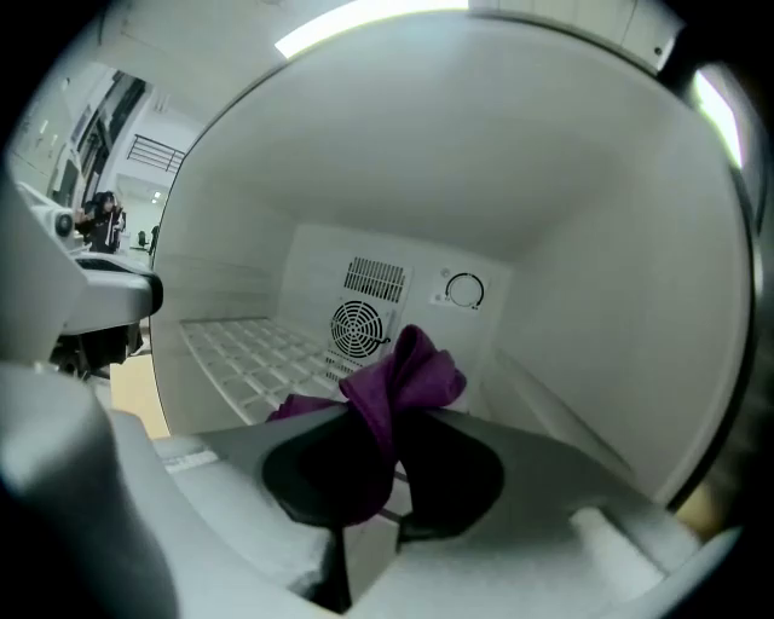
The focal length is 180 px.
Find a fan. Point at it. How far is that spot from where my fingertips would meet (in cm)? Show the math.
Where the fingertips would meet: at (376, 397), depth: about 10.7 cm
Fan: at (358, 327), depth: about 24.5 cm
Forward = object depth - fingertip depth = 24.5 - 10.7 = 13.8 cm
Right of the fingertips: about -3.3 cm
Down from the fingertips: about -3.2 cm
Distance = sqrt(forward^2 + right^2 + down^2) = sqrt(13.8^2 + (-3.3)^2 + (-3.2)^2) = 14.5 cm
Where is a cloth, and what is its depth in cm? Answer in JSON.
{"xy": [405, 377], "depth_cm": 9.8}
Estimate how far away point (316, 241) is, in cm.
27.7
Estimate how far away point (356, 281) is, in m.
0.258
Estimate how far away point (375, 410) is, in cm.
8.5
